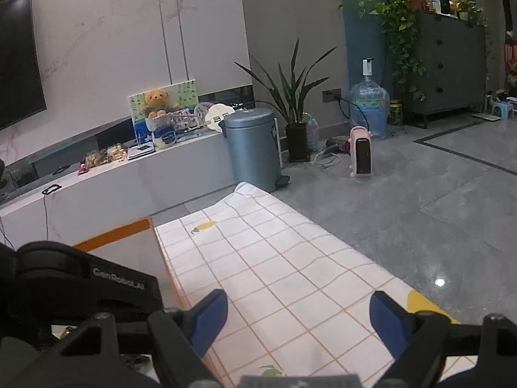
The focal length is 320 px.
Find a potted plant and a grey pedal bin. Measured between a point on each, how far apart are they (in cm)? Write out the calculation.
Potted plant: pixel (296, 120), depth ~ 187.5 cm
Grey pedal bin: pixel (253, 146), depth ~ 147.9 cm
Difference in the image plane ~ 31.9 cm
Depth difference = 187.5 - 147.9 = 39.6 cm
Distance = sqrt(difference in the image plane**2 + depth difference**2) = sqrt(31.9**2 + 39.6**2) = 50.9 cm
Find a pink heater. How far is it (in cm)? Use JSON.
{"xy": [360, 154], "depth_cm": 157.5}
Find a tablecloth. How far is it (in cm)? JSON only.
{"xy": [296, 270], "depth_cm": 42.4}
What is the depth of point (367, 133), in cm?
160.2
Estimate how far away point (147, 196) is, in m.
1.471
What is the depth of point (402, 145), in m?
2.058
